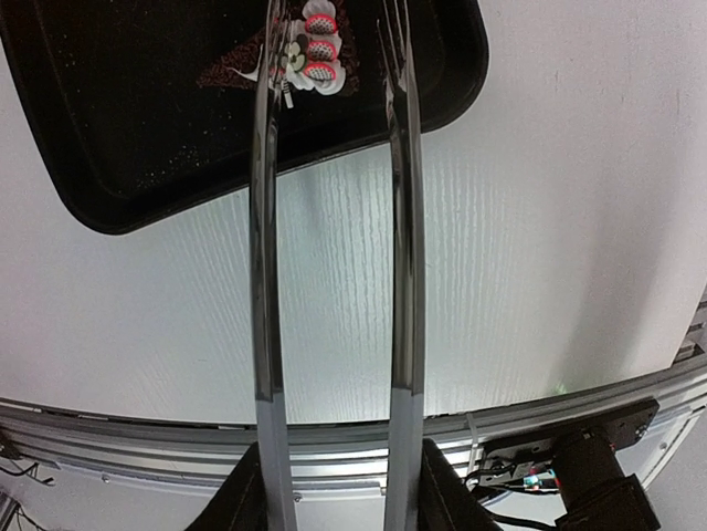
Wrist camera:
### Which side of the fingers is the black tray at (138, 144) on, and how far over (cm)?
Best guess: 11.6 centimeters left.

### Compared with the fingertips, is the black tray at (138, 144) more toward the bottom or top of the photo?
The black tray at (138, 144) is nearer the top of the photo than the fingertips.

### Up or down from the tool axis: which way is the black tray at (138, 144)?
Move up.

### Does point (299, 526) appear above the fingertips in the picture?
No.

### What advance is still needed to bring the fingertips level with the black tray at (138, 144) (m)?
Roughly 0.139 meters ahead of the tips.

